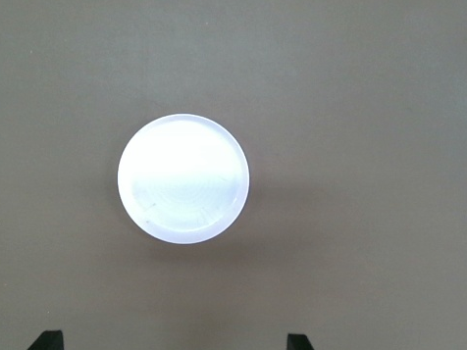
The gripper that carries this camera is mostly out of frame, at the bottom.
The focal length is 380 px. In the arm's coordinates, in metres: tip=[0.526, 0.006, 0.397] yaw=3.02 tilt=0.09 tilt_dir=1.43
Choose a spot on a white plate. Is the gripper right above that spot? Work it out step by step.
White plate: pixel (182, 178)
Going straight down, the gripper lands at: (193, 190)
Error right in the image ≈ -0.016 m
Error up in the image ≈ 0.017 m
Image right, in the arm's axes = (cos(yaw), sin(yaw)) = (cos(3.02), sin(3.02)) = (-0.993, 0.121)
Image up, in the arm's axes = (-sin(yaw), cos(yaw)) = (-0.121, -0.993)
Move = error right × image right + error up × image up = -0.016 × (-0.993, 0.121) + 0.017 × (-0.121, -0.993) = (0.014, -0.019) m
Goal = tip + move = (0.526, 0.006) + (0.014, -0.019) = (0.540, -0.013) m
Distance to move = √(0.014² + (-0.019)²) = 0.024 m
Lined up (within 0.02 m)? 0.024 ≥ 0.02, so no
